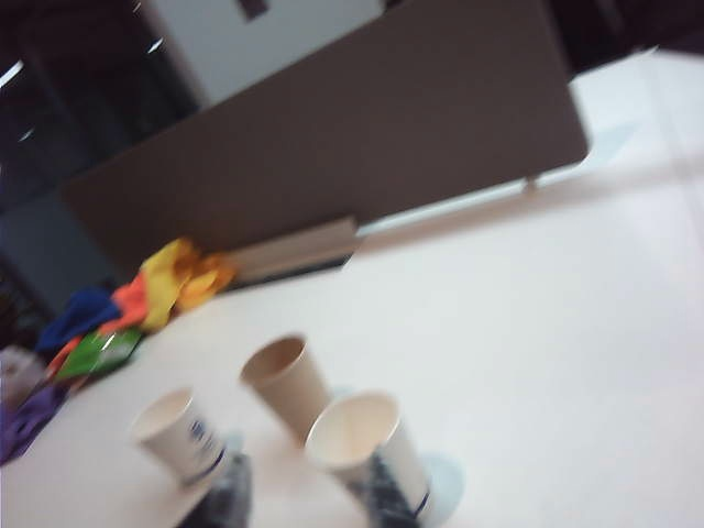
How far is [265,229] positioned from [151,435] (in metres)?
0.62

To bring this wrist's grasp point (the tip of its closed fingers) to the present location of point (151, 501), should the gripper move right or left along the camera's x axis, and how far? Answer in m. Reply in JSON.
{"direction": "left", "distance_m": 0.211}

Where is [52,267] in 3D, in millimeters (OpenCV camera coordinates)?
(-1941, 34, 3189)

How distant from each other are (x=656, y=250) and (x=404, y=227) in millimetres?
458

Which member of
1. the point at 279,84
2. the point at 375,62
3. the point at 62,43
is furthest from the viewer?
the point at 62,43

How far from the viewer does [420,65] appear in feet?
2.49

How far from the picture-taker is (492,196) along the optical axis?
859mm

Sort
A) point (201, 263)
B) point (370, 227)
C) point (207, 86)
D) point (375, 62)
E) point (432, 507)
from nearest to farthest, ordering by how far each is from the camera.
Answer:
1. point (432, 507)
2. point (375, 62)
3. point (370, 227)
4. point (201, 263)
5. point (207, 86)

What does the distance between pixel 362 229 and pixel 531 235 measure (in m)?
0.41

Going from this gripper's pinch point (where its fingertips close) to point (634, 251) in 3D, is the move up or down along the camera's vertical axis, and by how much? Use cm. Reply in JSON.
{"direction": "up", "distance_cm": 4.9}

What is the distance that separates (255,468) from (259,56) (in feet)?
7.50

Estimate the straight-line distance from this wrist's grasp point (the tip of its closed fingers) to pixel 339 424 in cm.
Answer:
29.9

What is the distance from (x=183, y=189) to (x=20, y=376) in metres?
0.47

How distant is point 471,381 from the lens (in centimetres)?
47.1

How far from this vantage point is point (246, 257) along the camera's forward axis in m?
1.09

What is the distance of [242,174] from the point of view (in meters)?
0.99

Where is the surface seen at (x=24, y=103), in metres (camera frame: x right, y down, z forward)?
(-2.174, -1.033, 3.265)

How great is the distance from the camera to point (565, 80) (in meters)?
0.71

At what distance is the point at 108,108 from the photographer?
3.48 metres

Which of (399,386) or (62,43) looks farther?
(62,43)

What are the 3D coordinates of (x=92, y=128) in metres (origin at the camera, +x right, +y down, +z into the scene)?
(-1.826, -0.924, 3.460)

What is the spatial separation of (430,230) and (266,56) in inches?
74.77

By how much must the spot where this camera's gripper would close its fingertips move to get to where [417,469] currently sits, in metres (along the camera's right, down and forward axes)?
(0.051, 0.110, 0.260)

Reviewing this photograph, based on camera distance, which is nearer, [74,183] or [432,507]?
[432,507]

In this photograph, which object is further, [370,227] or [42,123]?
[42,123]

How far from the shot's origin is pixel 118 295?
109.0cm

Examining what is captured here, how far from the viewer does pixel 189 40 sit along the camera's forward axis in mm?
2447
